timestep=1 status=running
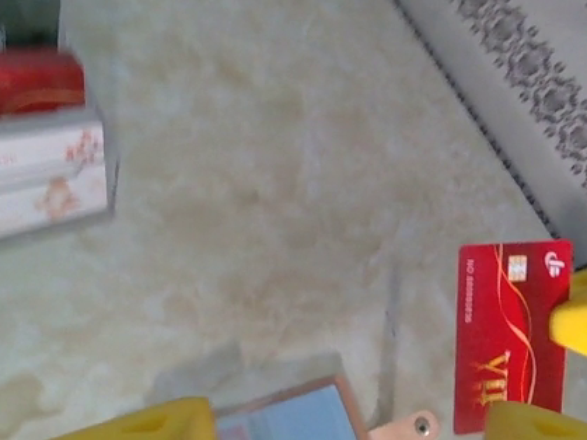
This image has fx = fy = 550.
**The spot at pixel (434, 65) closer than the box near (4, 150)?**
no

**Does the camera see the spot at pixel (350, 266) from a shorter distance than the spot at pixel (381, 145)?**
yes

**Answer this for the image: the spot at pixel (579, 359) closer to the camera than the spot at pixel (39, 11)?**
no

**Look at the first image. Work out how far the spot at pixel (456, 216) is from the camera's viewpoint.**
56.7 cm

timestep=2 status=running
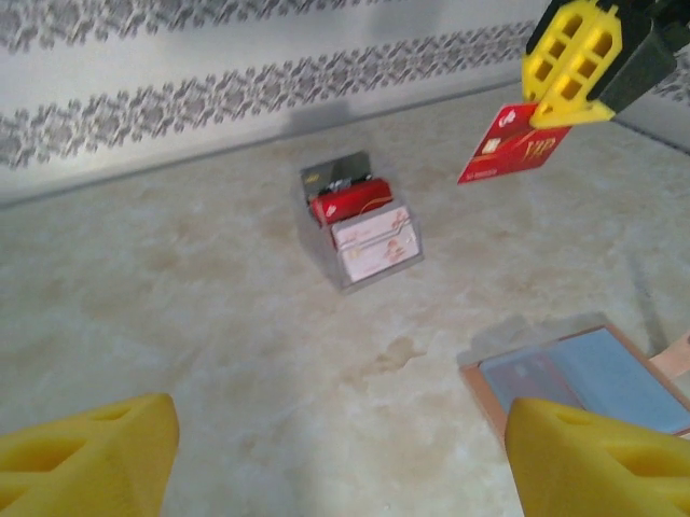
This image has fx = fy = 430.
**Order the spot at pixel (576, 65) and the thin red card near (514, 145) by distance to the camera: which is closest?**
the spot at pixel (576, 65)

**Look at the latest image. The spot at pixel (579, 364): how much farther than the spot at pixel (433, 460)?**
4.7 cm

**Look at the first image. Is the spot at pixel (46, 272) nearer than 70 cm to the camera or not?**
yes

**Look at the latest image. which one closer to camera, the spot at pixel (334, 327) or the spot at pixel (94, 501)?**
the spot at pixel (94, 501)

